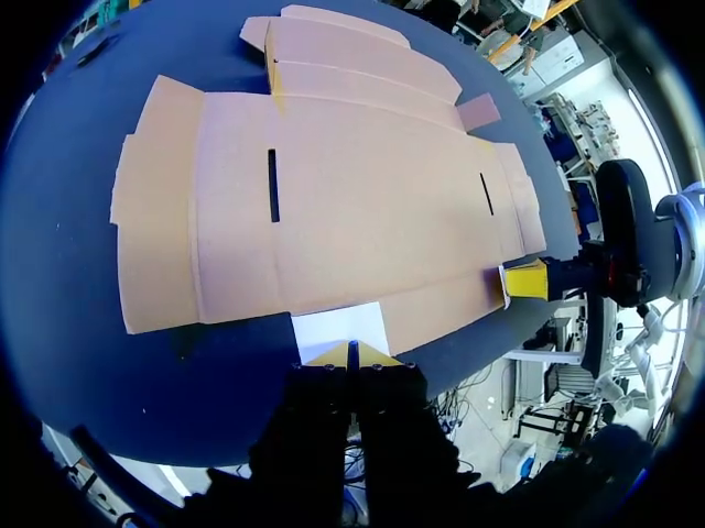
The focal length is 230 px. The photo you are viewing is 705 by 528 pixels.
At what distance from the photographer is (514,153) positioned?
21.0 cm

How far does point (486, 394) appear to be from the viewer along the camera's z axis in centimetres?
116.3

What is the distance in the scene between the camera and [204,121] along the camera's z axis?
0.338ft

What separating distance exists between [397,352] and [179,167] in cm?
15.8

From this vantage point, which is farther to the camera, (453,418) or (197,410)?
(453,418)

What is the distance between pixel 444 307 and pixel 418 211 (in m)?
0.067

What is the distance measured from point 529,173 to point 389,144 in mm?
278

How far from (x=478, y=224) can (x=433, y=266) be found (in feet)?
0.229

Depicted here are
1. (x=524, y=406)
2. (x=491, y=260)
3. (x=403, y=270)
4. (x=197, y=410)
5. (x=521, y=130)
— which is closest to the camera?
(x=197, y=410)

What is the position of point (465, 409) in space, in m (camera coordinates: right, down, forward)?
(0.675, 0.924, 1.075)

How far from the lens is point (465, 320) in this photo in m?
0.150

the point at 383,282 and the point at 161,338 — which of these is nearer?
the point at 161,338

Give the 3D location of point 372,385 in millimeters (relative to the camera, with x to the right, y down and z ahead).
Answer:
(7, 45, 74)

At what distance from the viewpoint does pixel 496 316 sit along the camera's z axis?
6.79 inches

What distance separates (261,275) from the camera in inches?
4.19

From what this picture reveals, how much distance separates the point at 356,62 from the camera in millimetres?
166

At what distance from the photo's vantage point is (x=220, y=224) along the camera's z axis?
10.2 cm

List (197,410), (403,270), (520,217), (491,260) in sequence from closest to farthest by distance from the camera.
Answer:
(197,410) < (403,270) < (491,260) < (520,217)

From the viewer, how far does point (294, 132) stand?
0.421ft

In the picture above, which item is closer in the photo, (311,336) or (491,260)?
(311,336)

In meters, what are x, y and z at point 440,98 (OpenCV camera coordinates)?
(0.096, -0.180, 0.203)

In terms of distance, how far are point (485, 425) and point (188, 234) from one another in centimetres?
187.2

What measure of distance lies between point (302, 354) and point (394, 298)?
0.060 meters
